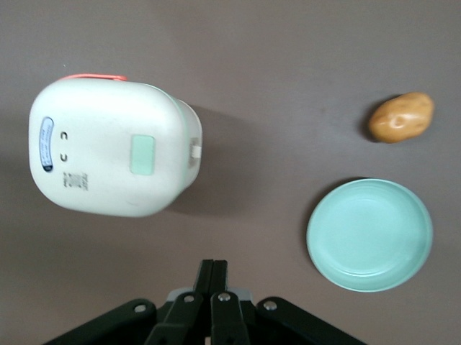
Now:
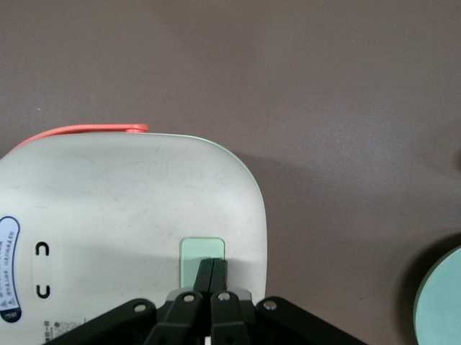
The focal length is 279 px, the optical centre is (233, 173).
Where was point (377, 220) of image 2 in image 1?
[293, 162]
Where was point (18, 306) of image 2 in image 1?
[51, 164]
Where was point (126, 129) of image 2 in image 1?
[113, 78]
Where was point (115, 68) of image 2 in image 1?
[117, 40]
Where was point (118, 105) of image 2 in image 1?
[118, 66]
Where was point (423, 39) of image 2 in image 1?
[339, 31]
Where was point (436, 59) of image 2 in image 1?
[347, 47]
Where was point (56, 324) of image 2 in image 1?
[69, 175]
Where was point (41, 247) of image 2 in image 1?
[63, 134]
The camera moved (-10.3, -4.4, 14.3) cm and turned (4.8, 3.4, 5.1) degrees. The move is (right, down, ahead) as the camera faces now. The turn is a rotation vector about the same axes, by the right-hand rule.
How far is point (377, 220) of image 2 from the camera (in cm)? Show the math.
Same point in image 1: (293, 162)
Lens distortion: small
Corrected for the turn = (293, 162) rotated by (-4.8, -3.4, -5.1) degrees = (276, 181)
Shift in x = 276 - 377 = -101 px
Pixels from centre = 276 - 233 = 43 px
Depth = (focal length * move right - pixels from centre * move ahead) / shift = (279 * (-10.3) - 43 * 14.3) / (-101) = (-2873.7 - 614.9) / (-101) = -3488.6 / (-101) = 34.5 cm
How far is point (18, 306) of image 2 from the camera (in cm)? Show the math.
Same point in image 1: (51, 164)
Lens distortion: small
Corrected for the turn = (51, 164) rotated by (-4.8, -3.4, -5.1) degrees = (27, 205)
Shift in y = 205 - 306 = -101 px
Pixels from centre = 205 - 173 = 32 px
Depth = (focal length * move down - pixels from centre * move ahead) / shift = (279 * (-4.4) - 32 * 14.3) / (-101) = (-1227.6 - 457.6) / (-101) = -1685.2 / (-101) = 16.7 cm
